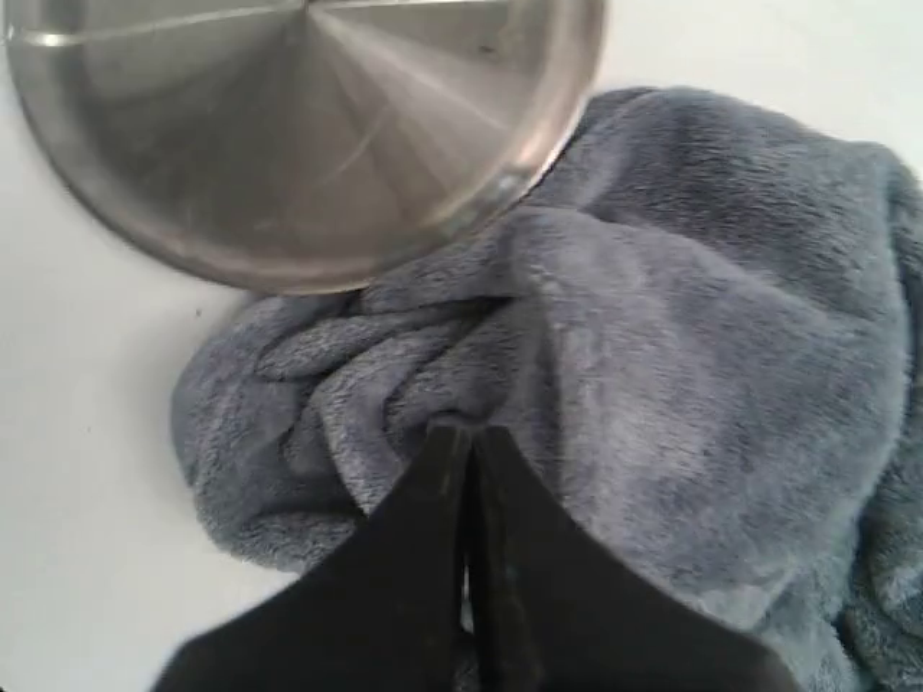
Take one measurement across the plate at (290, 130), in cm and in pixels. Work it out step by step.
Real size ≈ 22.7 cm
Opposite edges: (41, 147), (560, 147)
Size in pixels = 560 - 41 = 519 px
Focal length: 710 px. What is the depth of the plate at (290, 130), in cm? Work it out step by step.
Distance = focal length × real size / size in pixels = 710 × 22.7 / 519 = 31.1 cm
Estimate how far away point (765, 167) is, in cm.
24.2
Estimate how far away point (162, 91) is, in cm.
31.5
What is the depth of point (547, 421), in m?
0.209
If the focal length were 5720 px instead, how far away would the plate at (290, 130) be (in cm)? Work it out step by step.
Distance = focal length × real size / size in pixels = 5720 × 22.7 / 519 = 250.2 cm
